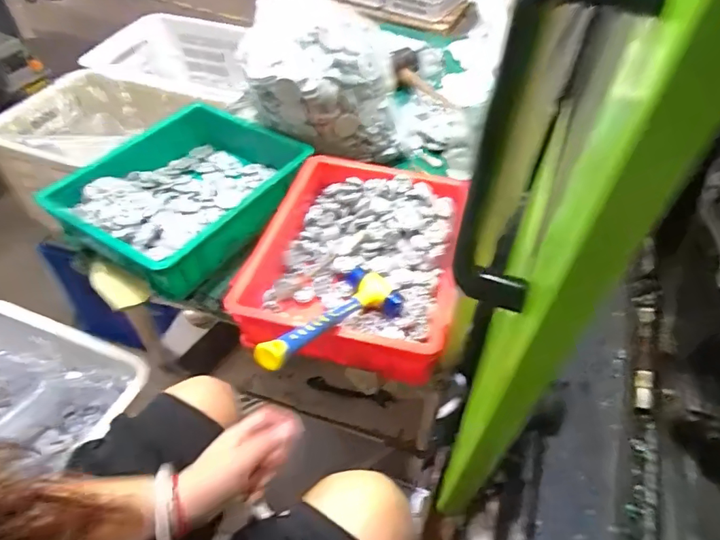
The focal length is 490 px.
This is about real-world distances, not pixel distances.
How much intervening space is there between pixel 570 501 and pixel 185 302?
57.3cm

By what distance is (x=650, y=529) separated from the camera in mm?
476

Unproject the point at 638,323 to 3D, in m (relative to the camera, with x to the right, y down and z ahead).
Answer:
(0.386, 0.074, 0.659)

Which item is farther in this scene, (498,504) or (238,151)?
(238,151)

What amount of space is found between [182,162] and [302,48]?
0.303 metres

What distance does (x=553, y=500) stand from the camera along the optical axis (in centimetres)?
49.8

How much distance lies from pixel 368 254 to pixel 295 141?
0.271m

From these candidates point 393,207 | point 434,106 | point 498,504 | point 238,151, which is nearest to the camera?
point 498,504

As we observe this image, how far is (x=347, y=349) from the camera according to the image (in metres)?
0.599

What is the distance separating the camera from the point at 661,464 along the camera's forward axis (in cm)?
51.8

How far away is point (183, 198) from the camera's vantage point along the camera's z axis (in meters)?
0.832

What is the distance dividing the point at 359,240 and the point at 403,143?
299mm

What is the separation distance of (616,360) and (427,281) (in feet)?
0.901

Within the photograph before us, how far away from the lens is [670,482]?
504 millimetres

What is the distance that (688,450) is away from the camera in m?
0.519

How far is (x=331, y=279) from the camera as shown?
73.1 centimetres

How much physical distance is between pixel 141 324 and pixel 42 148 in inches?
18.43

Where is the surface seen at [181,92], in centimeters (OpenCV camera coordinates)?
(-47.6, -47.4, 136.1)

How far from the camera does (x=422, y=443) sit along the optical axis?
0.840 metres

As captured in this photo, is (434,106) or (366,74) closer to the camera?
(366,74)

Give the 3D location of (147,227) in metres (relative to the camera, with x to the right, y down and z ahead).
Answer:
(-0.326, -0.064, 0.769)

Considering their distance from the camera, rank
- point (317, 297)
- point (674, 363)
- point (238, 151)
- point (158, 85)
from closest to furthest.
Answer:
point (674, 363) → point (317, 297) → point (238, 151) → point (158, 85)

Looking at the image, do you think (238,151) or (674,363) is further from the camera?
(238,151)
